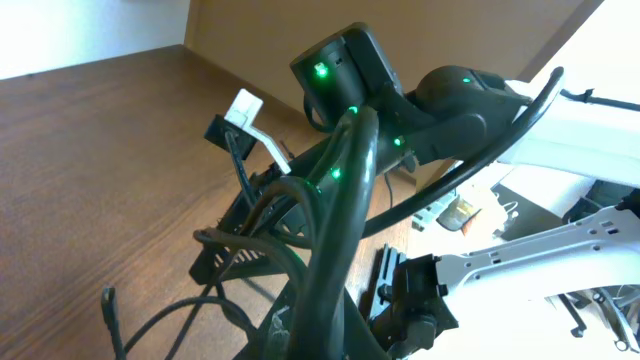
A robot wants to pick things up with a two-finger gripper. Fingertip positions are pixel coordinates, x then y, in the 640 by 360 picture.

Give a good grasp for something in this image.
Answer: [[89, 316], [127, 307]]

